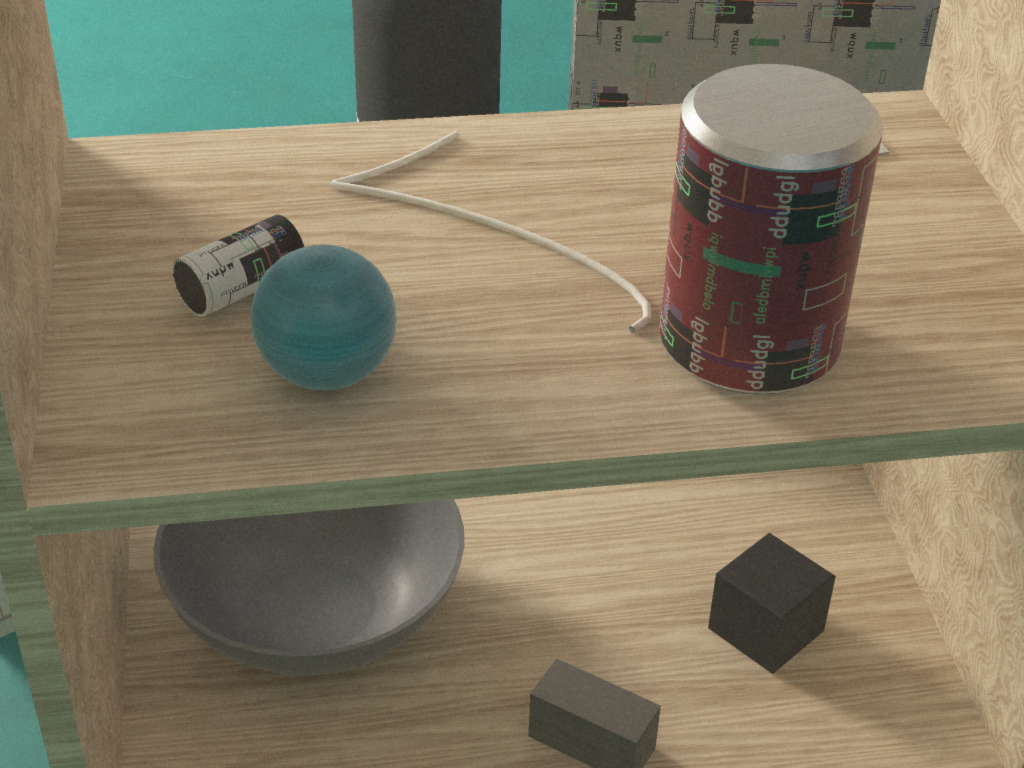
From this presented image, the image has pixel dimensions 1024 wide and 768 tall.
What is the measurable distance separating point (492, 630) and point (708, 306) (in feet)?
1.00

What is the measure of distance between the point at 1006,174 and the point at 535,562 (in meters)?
0.33

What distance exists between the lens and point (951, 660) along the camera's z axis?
0.86m

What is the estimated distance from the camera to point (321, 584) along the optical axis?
88.2 centimetres

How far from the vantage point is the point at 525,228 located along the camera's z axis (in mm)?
731

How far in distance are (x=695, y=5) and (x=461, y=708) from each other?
389mm

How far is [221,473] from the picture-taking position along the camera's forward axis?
0.60 meters

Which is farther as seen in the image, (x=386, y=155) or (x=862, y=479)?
(x=862, y=479)

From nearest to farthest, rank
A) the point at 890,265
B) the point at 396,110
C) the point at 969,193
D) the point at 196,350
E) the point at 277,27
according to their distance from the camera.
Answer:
the point at 196,350
the point at 890,265
the point at 969,193
the point at 396,110
the point at 277,27

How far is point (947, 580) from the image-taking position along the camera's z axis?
2.808 ft

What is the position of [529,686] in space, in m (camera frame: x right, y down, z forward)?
(0.009, 0.155, 0.836)

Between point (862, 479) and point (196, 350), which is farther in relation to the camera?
point (862, 479)

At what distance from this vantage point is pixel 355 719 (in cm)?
81.7

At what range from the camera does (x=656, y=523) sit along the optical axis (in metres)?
0.93

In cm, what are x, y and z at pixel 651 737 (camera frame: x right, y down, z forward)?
(6.8, 17.1, 79.2)

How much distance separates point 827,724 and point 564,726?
0.14 meters

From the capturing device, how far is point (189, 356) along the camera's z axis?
0.66 metres
